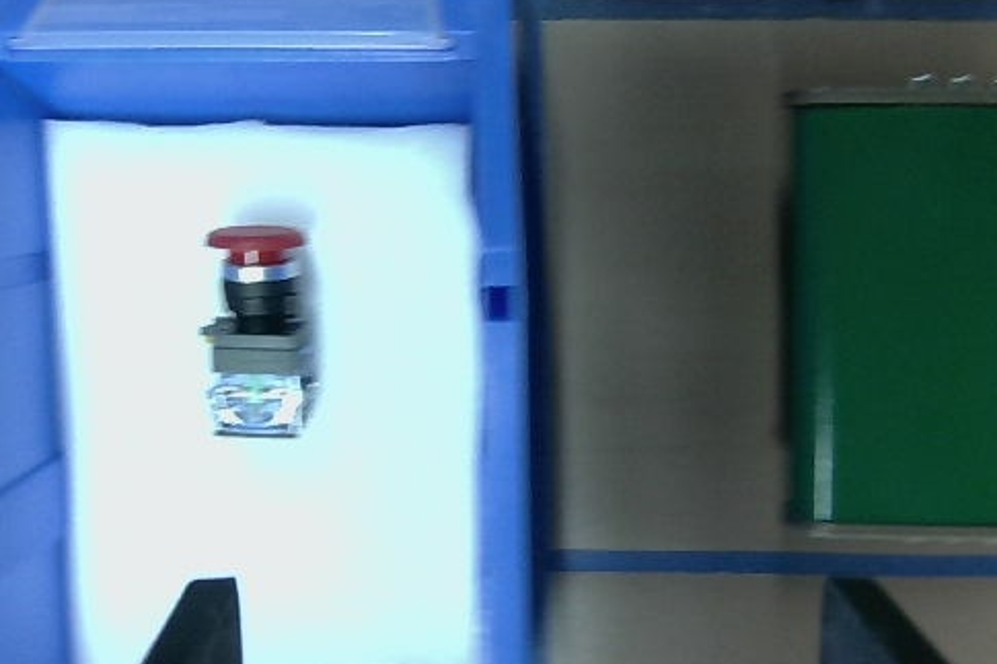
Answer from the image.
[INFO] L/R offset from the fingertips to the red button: left: 4 inches
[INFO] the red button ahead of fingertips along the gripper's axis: 7 inches
